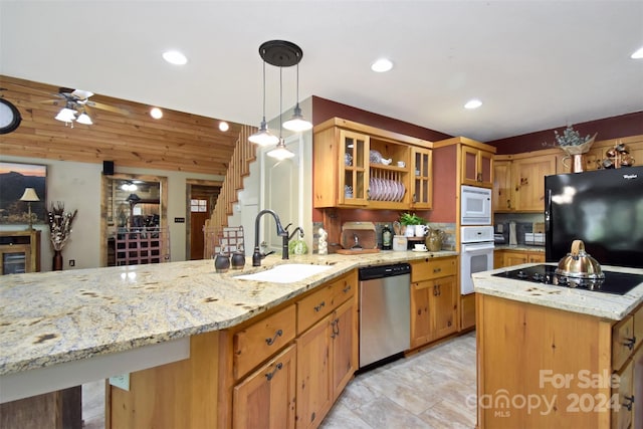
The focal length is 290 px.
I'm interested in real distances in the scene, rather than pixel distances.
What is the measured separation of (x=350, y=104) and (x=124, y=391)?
2862 mm

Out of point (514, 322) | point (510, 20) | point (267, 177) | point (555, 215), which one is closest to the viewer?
point (514, 322)

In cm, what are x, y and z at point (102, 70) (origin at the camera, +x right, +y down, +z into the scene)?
(-172, -113, 231)

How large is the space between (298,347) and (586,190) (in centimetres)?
287

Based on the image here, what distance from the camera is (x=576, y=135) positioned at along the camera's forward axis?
3.32 m

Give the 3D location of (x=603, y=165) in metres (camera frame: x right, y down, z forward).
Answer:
(3.10, -0.54, 3.22)

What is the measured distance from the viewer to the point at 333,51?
205 cm

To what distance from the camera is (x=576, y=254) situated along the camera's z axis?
165cm

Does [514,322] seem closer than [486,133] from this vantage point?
Yes

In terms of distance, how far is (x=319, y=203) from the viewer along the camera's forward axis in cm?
279

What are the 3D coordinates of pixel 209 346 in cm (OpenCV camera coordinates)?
(-38, 45, 100)

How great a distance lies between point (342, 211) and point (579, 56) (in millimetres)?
2208

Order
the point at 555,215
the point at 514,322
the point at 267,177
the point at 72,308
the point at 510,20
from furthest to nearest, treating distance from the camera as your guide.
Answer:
the point at 267,177
the point at 555,215
the point at 510,20
the point at 514,322
the point at 72,308

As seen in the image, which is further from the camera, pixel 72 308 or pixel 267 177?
pixel 267 177

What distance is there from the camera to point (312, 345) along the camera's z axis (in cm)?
163

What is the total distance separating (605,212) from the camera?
2512 mm

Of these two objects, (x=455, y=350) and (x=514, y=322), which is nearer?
(x=514, y=322)

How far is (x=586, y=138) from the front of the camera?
3.30m

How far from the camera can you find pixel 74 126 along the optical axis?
472 centimetres

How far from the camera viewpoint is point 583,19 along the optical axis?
5.65ft

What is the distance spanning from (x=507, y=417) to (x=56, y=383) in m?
1.85

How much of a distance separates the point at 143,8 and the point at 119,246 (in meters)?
4.54

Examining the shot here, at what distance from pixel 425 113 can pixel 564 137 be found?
172 cm
